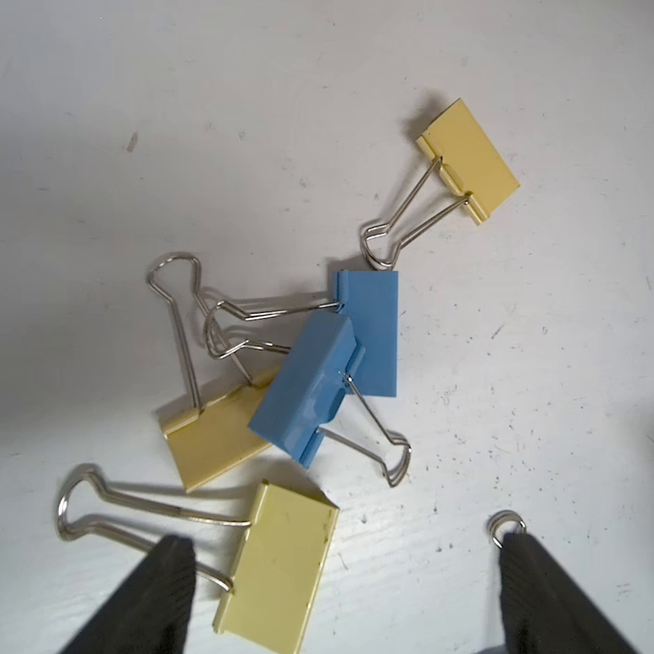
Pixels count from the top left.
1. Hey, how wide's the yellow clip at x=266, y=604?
3.2 cm
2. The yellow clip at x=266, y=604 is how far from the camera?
17.3 cm
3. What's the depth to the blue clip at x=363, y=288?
20.3 cm
